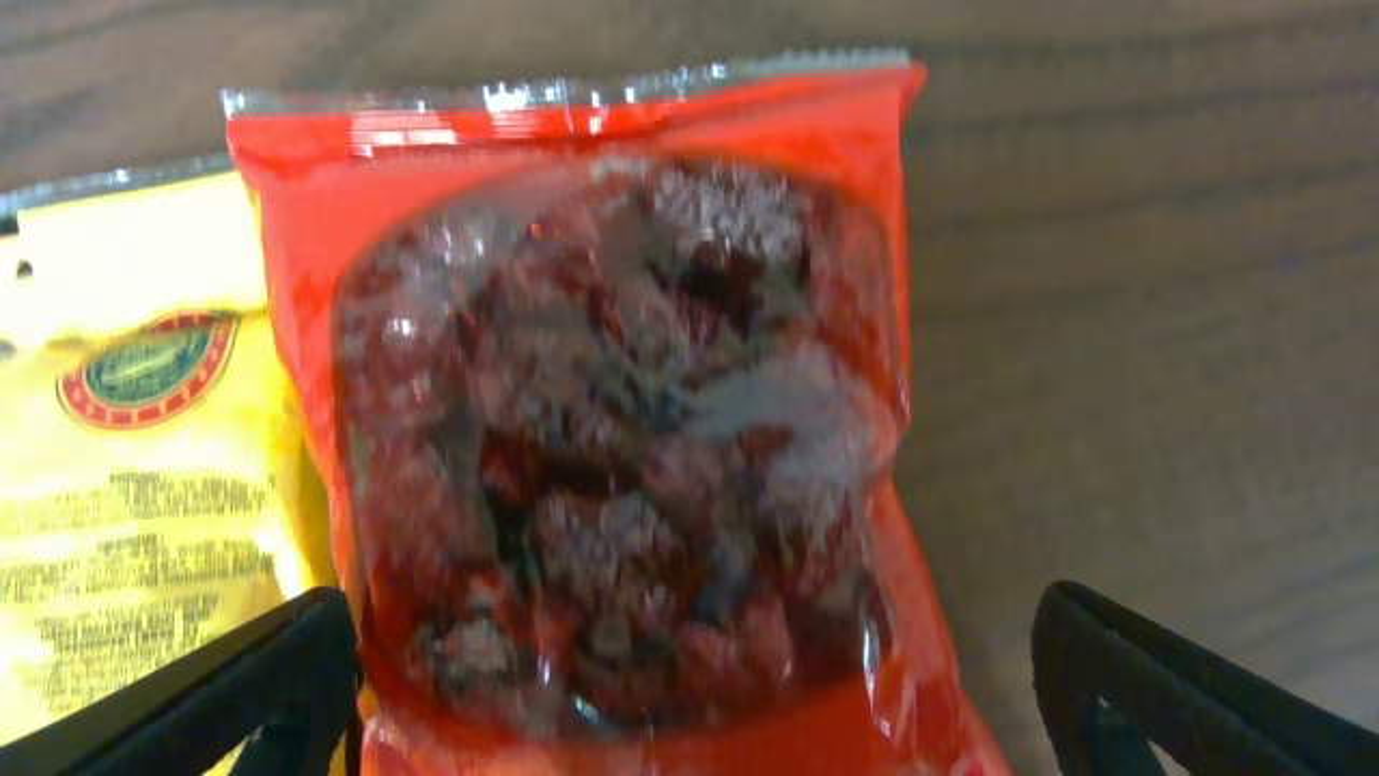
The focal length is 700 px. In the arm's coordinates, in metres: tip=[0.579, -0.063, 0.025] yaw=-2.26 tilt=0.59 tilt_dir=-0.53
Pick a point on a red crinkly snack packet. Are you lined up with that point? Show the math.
Red crinkly snack packet: pixel (625, 432)
Where the gripper would land: (681, 641)
Error right in the image ≈ -0.007 m
Error up in the image ≈ 0.028 m
Image right, in the arm's axes = (cos(yaw), sin(yaw)) = (cos(-2.26), sin(-2.26)) = (-0.636, -0.772)
Image up, in the arm's axes = (-sin(yaw), cos(yaw)) = (0.772, -0.636)
Move = error right × image right + error up × image up = -0.007 × (-0.636, -0.772) + 0.028 × (0.772, -0.636) = (0.026, -0.012) m
Target = tip + move = (0.579, -0.063) + (0.026, -0.012) = (0.605, -0.075) m
Length of the move = √(0.026² + (-0.012)²) = 0.029 m
Lined up (within 0.02 m)? 0.029 ≥ 0.02, so no
